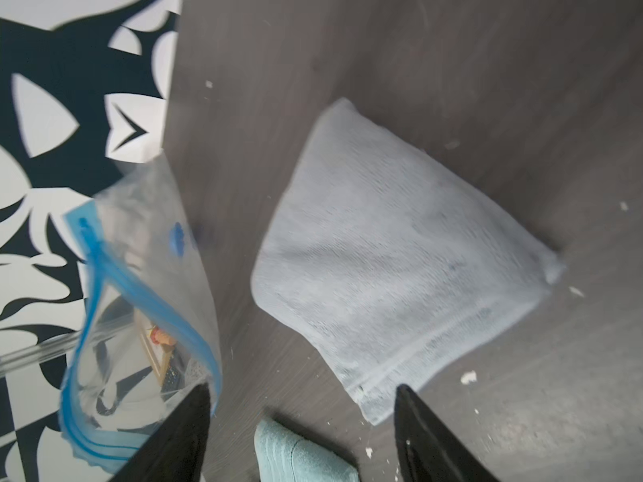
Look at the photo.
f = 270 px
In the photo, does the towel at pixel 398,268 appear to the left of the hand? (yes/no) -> No
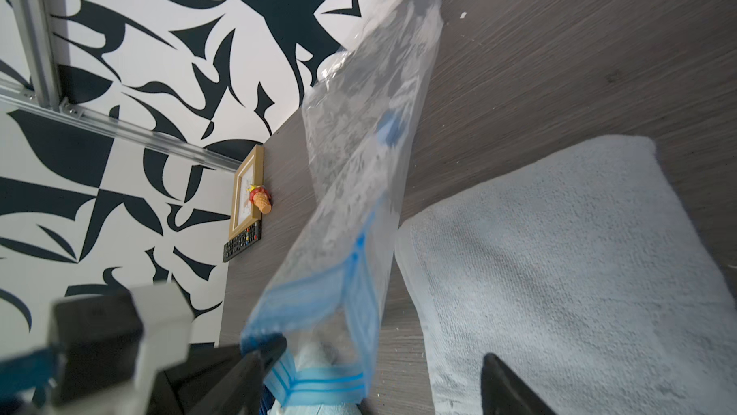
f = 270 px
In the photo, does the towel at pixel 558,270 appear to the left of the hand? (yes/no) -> No
